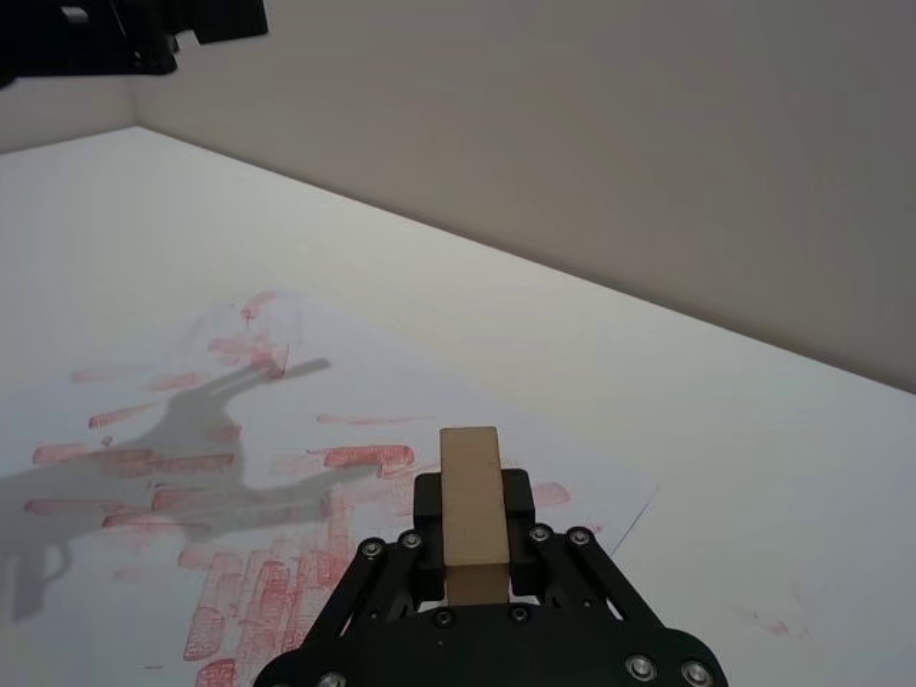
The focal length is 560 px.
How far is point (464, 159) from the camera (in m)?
0.446
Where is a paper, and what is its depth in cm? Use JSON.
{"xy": [408, 405], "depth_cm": 30.1}
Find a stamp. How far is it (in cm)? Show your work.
Location: (471, 510)
Endpoints: (442, 516), (505, 514)
Apparent span = √((505 − 442)² + (516 − 514)²) = 63 px
Actual span ≈ 1.7 cm
Depth = focal length × actual span ÷ apparent span = 560 × 1.7 ÷ 63 = 15.1 cm
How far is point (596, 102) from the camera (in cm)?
36.5
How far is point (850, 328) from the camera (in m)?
0.333
